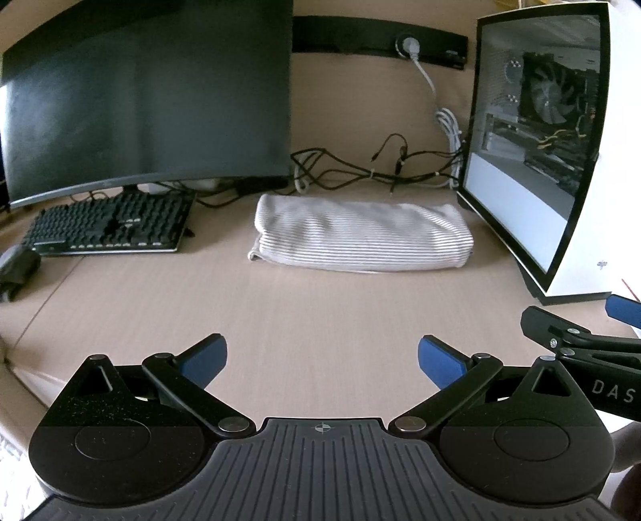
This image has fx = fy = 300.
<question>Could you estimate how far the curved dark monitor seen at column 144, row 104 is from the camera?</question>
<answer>15.1 in</answer>
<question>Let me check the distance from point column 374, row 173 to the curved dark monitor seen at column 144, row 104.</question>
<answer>19.0 in</answer>
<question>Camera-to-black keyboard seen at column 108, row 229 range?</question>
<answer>16.7 in</answer>
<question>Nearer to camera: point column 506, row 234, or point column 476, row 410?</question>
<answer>point column 476, row 410</answer>
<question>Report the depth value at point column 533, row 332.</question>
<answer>5.4 in</answer>
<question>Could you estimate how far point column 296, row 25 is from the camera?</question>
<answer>18.3 in</answer>
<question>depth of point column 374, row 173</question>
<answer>24.7 in</answer>
